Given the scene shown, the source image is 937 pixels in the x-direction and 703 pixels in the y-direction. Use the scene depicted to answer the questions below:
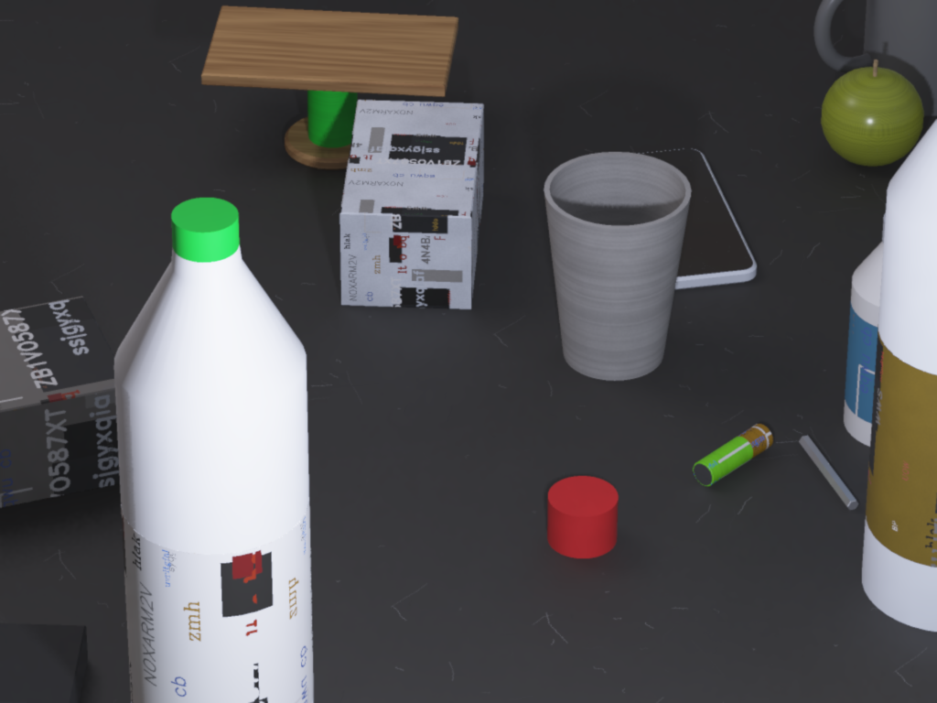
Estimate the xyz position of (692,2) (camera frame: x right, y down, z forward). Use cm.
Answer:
(14.2, -22.2, 272.1)

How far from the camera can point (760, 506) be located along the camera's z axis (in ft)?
7.427

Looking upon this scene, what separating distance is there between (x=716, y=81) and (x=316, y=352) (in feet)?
1.262

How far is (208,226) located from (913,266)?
368mm

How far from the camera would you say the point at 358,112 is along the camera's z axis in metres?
2.483

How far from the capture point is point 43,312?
7.564ft

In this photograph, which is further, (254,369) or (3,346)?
(3,346)

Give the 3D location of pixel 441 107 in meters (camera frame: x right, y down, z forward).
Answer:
(-0.016, -0.142, 2.488)

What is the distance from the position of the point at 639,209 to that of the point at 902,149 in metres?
0.233

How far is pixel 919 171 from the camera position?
6.757 feet

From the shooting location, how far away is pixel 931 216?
2051 mm

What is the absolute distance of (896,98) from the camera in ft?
8.273

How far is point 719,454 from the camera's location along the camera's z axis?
227.9cm

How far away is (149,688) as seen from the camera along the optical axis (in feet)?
6.650

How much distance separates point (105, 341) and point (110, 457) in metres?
0.063

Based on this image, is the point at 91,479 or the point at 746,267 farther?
the point at 746,267
